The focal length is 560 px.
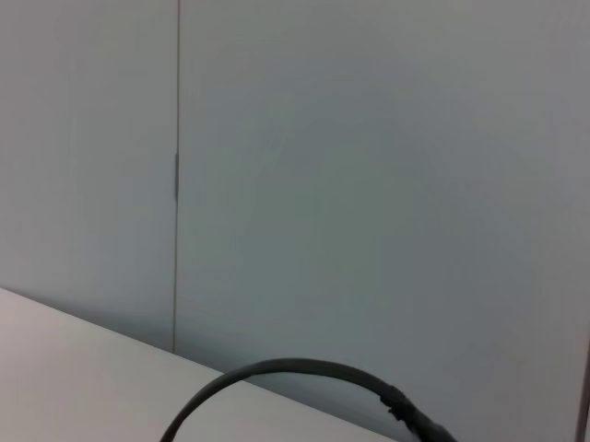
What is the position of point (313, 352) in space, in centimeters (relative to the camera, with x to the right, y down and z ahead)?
(1.1, 11.6, 50.1)

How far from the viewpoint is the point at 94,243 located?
638 millimetres

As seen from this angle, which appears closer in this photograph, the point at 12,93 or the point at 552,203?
the point at 552,203

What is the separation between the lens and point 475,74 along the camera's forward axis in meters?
0.391

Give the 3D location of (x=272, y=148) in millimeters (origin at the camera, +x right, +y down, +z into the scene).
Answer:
(-26, -66, 497)

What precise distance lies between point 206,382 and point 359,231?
7.74 inches

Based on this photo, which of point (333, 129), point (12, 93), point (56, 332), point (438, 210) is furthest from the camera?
point (12, 93)

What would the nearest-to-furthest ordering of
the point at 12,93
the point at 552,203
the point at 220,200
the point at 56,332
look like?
the point at 552,203
the point at 220,200
the point at 56,332
the point at 12,93

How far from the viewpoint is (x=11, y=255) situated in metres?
0.716

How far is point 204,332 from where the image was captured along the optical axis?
572 millimetres

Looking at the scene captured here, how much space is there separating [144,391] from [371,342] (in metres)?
0.197

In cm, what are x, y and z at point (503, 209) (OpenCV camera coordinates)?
(14.1, -0.9, 39.1)

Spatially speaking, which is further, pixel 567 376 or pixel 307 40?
pixel 307 40

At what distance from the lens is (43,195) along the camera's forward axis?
2.194ft

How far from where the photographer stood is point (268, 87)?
0.490 m

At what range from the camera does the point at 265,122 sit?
1.630ft

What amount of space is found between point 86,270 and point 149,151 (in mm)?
176

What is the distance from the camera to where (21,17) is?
25.30 inches

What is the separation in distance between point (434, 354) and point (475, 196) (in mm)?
128

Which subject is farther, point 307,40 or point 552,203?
point 307,40

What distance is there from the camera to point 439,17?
401mm

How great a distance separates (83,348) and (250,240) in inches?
8.05

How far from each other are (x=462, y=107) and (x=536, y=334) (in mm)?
167
